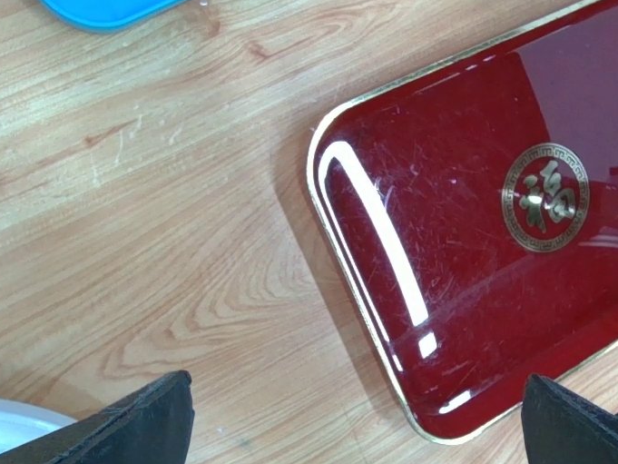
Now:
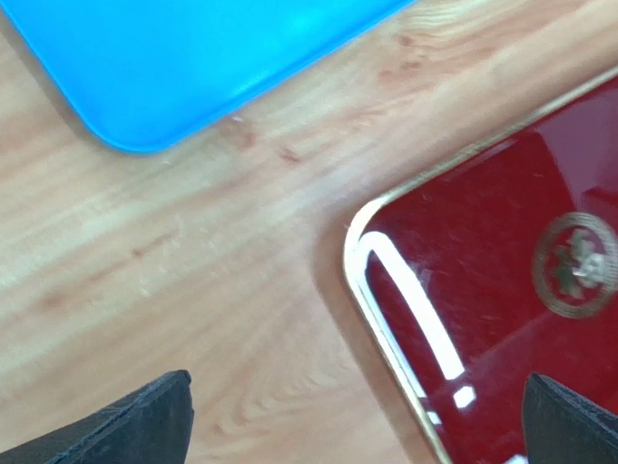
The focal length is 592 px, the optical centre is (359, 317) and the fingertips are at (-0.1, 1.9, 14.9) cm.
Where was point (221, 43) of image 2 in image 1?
out of view
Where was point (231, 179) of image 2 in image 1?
[195, 70]
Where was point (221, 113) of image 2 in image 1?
out of view
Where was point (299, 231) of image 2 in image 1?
[263, 132]
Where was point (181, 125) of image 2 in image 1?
[143, 3]
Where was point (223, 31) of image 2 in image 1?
out of view
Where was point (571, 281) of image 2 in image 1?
[540, 213]
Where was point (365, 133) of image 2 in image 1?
[341, 35]
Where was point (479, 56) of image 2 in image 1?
out of view
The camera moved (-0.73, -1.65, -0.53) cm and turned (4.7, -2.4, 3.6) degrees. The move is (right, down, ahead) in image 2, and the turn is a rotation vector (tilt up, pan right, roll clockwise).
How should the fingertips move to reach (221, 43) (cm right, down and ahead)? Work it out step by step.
In image 1: out of view, so can't triangulate
Depth: about 24.1 cm
Right of the camera: about -5.7 cm
Down from the camera: about -11.3 cm
Offset = (right, down, depth) - fingertips = (-5.7, -11.3, 24.1) - (-0.1, 1.9, 14.9) = (-5.6, -13.2, 9.2) cm
Between the fingers? no
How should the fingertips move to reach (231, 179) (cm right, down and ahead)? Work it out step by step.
In image 1: (195, 70)
Lens distortion: small
Corrected for the turn = (195, 70) rotated by (-4.7, 2.4, -3.6) degrees = (213, 137)
Parallax in y = 137 - 179 = -42 px
Pixels from centre = 137 - 317 = -180 px
Depth = (focal length * move down - pixels from centre * move ahead) / parallax = (592 * (-1.65) - (-180) * (-0.53)) / (-42) = (-976.8 - 95.4) / (-42) = -1072.2 / (-42) = 25.5 cm
Right of the camera = (x - centre x) * depth / focal length = (231 - 359) * 25.5 / 592 = -5.5 cm
Down from the camera = (y - centre y) * depth / focal length = (179 - 317) * 25.5 / 592 = -5.9 cm
Offset = (right, down, depth) - fingertips = (-5.5, -5.9, 25.5) - (-0.1, 1.9, 14.9) = (-5.4, -7.8, 10.6) cm
Between the fingers? no
